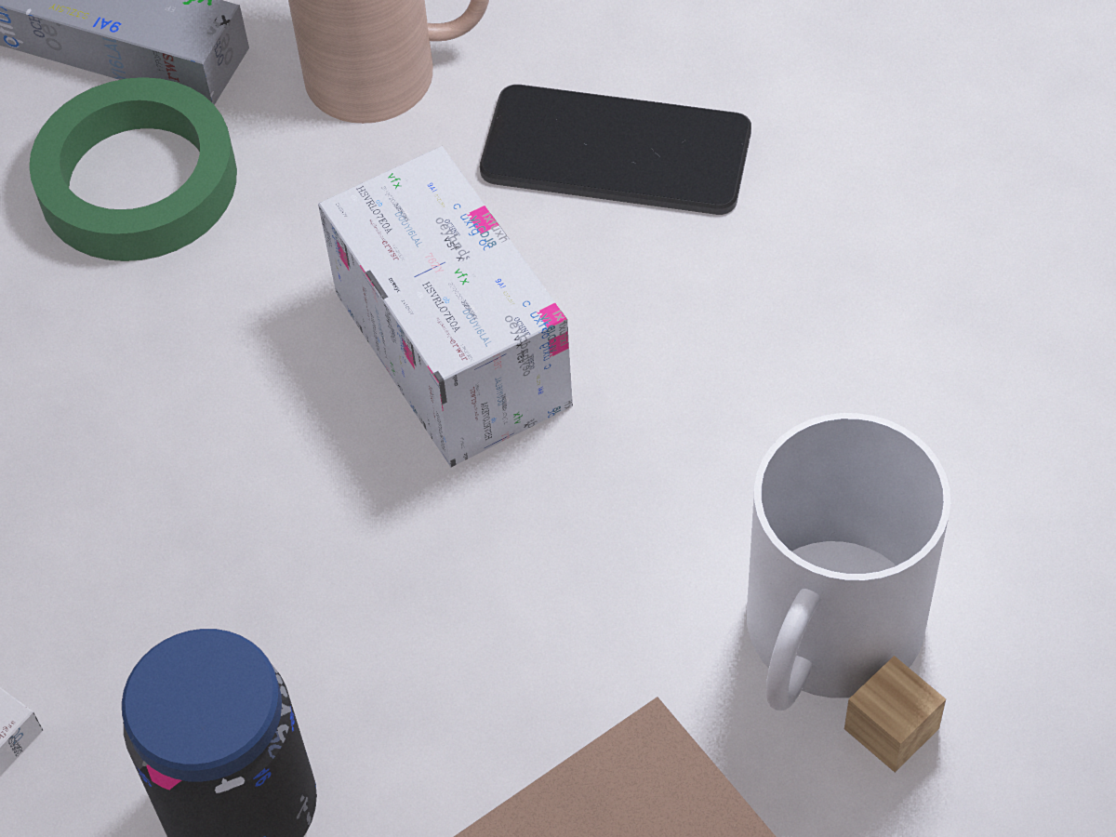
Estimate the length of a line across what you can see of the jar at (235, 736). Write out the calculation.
True size ≈ 7.0 cm
Edges: (136, 767), (296, 718)
Apparent size = sqrt((296 - 136)^2 + (767 - 718)^2) = 167 px
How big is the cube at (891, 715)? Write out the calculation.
True size ≈ 4.1 cm
Edges: (865, 747), (922, 680)
Apparent size = sqrt((922 - 865)^2 + (747 - 680)^2) = 88 px
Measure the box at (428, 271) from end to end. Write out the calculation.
True size ≈ 14.8 cm
Edges: (368, 179), (530, 426)
Apparent size = sqrt((530 - 368)^2 + (426 - 179)^2) = 295 px
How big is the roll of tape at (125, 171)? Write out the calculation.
True size ≈ 10.7 cm
Edges: (38, 201), (229, 137)
Apparent size = sqrt((229 - 38)^2 + (201 - 137)^2) = 201 px
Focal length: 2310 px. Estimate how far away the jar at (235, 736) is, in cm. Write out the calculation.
Depth = focal length * true size / apparent size = 2310 * 7.0 / 167 = 96.8 cm
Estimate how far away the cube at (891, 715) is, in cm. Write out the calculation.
Depth = focal length * true size / apparent size = 2310 * 4.1 / 88 = 107.6 cm
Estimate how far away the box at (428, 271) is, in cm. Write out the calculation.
Depth = focal length * true size / apparent size = 2310 * 14.8 / 295 = 115.9 cm
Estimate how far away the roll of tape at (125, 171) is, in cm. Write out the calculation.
Depth = focal length * true size / apparent size = 2310 * 10.7 / 201 = 123.0 cm
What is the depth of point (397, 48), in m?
1.241
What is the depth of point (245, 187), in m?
1.259
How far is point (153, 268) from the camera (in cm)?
123.1
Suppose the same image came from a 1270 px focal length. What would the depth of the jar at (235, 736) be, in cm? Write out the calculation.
Depth = focal length * true size / apparent size = 1270 * 7.0 / 167 = 53.2 cm
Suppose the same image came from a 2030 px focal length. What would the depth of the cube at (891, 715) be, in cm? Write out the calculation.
Depth = focal length * true size / apparent size = 2030 * 4.1 / 88 = 94.6 cm
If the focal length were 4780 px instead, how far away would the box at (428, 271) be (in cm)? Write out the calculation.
Depth = focal length * true size / apparent size = 4780 * 14.8 / 295 = 239.8 cm
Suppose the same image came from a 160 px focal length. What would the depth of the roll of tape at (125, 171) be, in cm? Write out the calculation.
Depth = focal length * true size / apparent size = 160 * 10.7 / 201 = 8.5 cm
